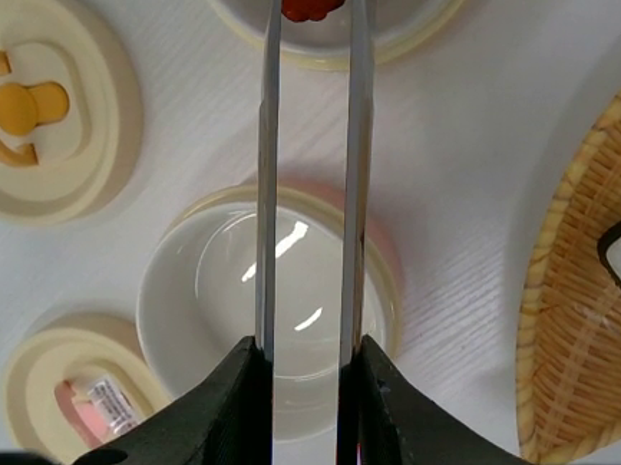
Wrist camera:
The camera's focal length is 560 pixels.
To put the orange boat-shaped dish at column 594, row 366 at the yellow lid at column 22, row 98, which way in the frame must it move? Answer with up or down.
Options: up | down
up
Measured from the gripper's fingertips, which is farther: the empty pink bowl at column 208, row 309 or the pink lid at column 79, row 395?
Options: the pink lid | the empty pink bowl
the pink lid
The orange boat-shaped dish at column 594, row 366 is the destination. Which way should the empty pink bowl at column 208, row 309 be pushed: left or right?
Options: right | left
right
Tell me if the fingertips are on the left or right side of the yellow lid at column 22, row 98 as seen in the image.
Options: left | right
right
